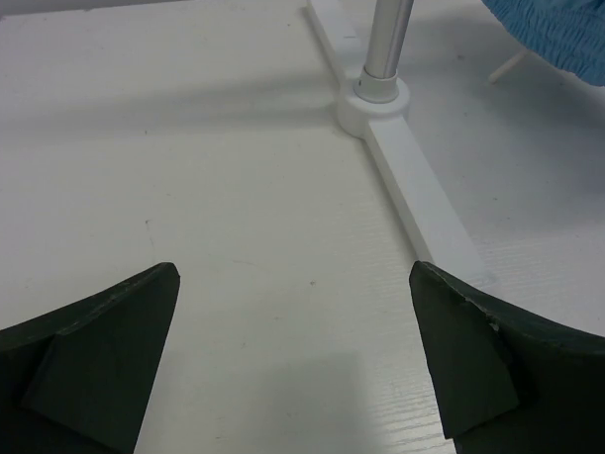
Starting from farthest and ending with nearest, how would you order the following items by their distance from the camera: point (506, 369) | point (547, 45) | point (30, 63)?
point (30, 63)
point (547, 45)
point (506, 369)

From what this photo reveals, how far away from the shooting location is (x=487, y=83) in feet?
1.13

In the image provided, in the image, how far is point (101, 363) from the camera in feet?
0.32

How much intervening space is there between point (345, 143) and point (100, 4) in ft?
1.24

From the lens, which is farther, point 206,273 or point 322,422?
point 206,273

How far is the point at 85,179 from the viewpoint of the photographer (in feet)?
0.96

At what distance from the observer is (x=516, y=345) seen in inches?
2.90

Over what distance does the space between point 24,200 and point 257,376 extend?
0.22 m

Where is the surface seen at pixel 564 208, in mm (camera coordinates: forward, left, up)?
(265, -183, 13)

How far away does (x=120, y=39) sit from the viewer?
401mm

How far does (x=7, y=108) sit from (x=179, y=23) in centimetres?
18.8

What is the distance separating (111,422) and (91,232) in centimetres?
19.4

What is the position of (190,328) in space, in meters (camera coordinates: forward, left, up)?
(0.224, 0.065, -0.059)

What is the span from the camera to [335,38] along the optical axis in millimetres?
358

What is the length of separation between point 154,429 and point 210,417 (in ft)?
0.09

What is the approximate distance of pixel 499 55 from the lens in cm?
36.7

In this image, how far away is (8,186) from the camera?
0.29m

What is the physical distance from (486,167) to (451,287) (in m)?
0.21

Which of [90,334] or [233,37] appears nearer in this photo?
[90,334]

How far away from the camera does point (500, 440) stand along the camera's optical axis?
81 millimetres

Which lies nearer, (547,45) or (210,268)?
(210,268)

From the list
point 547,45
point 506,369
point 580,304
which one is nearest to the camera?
point 506,369

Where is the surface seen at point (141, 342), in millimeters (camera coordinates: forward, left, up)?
(119, 50, -36)
